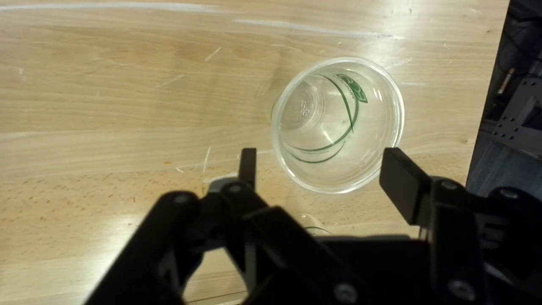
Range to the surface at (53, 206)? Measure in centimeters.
It's about 28.8 cm away.

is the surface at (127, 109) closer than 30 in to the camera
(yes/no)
yes

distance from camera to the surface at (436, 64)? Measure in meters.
Estimated at 0.331 m.

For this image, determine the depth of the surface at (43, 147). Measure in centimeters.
Estimated at 27.3 cm.

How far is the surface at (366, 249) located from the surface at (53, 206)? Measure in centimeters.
Approximately 30.5 cm.

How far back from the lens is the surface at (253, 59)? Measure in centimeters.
It's 29.0 cm away.

